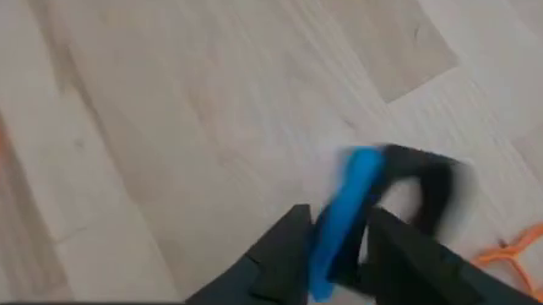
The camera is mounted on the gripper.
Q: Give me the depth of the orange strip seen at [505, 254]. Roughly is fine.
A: 20 centimetres
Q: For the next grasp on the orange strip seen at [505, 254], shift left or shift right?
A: Right
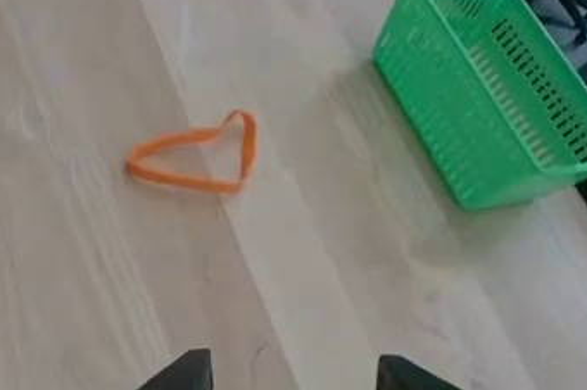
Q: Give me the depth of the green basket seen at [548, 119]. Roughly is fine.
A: 37 centimetres
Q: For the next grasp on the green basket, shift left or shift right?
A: Right
